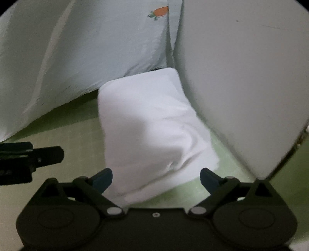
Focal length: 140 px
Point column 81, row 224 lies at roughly 1.7 inches from the camera.
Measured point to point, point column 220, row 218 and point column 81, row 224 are 2.2 inches apart.
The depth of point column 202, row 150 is 13.9 inches.
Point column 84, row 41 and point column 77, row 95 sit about 6.4 inches from each other.
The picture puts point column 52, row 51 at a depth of 9.6 inches.
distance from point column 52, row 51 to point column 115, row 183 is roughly 14.4 inches
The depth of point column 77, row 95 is 14.5 inches.
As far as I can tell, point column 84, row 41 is 10.5 inches from the camera.
